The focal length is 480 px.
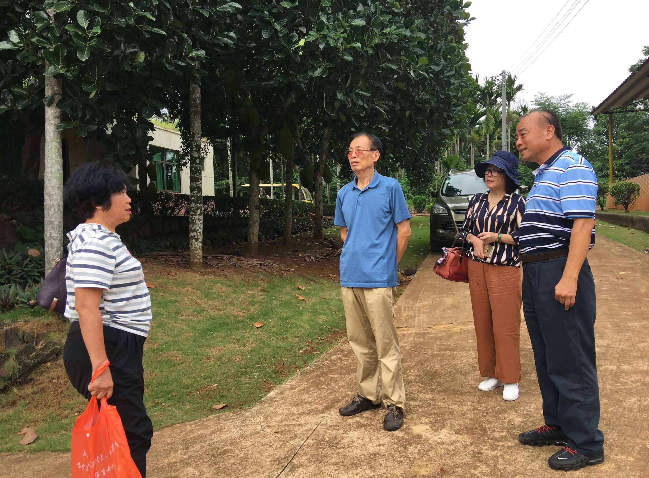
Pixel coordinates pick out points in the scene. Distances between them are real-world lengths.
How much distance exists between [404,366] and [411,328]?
1.37 metres

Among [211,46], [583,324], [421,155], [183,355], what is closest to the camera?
[583,324]

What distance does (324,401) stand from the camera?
3.87m

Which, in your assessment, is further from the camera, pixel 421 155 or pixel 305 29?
pixel 421 155

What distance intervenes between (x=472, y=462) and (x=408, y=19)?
22.8ft

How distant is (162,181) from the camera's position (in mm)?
18562

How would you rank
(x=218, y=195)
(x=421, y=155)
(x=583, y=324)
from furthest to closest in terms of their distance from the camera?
(x=421, y=155) > (x=218, y=195) > (x=583, y=324)

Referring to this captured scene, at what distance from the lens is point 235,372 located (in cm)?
475

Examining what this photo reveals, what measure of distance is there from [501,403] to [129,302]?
2797 millimetres

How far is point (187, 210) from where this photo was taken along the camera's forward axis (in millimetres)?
11438

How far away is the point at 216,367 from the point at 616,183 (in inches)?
894

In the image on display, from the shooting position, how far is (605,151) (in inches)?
1850

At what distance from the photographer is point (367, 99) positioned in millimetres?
7887

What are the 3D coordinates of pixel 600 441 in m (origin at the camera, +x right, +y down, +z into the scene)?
(1.57, 1.15, 2.76)

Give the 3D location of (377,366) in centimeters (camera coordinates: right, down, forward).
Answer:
(40, 96, 366)

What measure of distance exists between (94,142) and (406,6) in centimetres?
805

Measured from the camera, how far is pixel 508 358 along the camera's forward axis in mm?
3727

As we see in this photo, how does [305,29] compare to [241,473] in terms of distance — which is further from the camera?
[305,29]

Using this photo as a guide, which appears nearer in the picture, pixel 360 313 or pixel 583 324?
pixel 583 324

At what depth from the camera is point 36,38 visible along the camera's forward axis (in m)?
5.02

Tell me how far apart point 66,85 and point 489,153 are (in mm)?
45257

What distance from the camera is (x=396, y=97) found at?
8.91 meters

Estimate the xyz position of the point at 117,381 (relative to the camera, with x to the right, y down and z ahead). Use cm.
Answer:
(-96, 66, 224)
